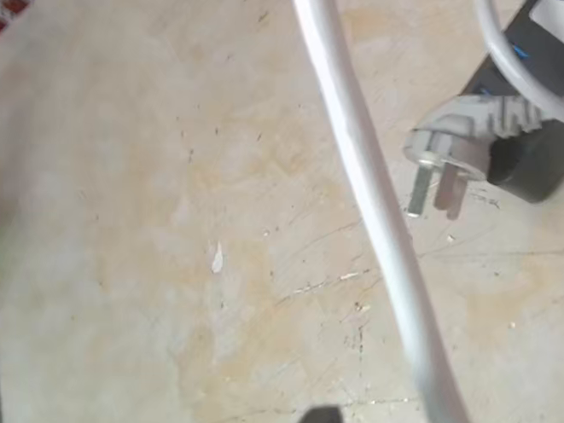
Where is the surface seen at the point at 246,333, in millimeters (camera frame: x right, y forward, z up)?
(-14, 322, -56)

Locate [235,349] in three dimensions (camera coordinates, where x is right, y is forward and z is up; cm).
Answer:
(-1.9, 32.4, -6.3)

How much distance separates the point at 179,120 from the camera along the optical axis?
1.408 ft

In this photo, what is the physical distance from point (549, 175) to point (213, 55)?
276 mm

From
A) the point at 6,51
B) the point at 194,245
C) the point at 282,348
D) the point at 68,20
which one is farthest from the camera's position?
the point at 6,51

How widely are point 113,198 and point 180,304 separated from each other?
11.1cm

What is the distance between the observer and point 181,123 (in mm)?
426

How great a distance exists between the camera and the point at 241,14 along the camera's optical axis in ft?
1.42

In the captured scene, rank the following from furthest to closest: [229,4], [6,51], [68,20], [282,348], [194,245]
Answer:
[6,51], [68,20], [229,4], [194,245], [282,348]

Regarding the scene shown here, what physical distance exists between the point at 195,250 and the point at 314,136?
0.09 metres

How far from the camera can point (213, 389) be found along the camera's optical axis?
324 mm

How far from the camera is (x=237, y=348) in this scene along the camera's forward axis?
0.32 metres

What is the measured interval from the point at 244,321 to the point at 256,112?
0.406 ft

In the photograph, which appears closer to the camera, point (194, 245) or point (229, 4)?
point (194, 245)

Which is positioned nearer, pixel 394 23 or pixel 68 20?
pixel 394 23

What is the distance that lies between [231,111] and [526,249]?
22.4cm

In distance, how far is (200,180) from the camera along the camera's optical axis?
1.282 feet

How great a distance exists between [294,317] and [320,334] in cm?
1.8

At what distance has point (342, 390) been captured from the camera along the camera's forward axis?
27.4 centimetres

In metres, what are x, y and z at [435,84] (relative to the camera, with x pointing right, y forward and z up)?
(0.081, 0.297, 0.063)

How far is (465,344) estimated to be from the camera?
24.0cm

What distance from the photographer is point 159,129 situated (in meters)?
0.44
